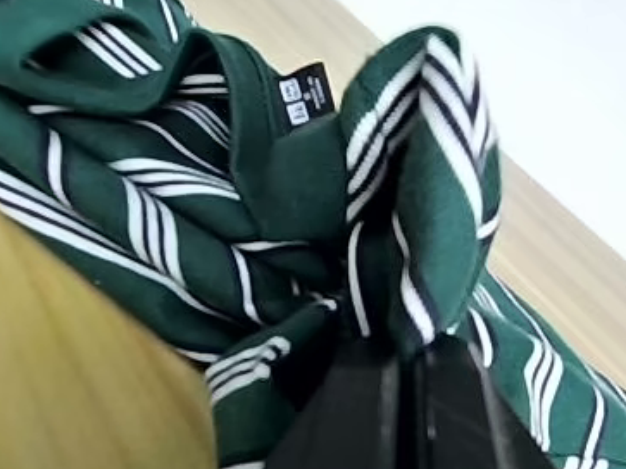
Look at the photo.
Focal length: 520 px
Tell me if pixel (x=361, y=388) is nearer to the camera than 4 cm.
No

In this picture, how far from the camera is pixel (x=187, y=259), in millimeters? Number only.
158

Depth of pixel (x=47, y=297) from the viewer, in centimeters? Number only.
15.3

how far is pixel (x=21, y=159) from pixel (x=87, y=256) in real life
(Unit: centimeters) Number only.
3.6

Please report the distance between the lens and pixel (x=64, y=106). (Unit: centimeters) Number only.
18.5

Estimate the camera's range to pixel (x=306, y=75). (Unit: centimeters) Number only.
18.8

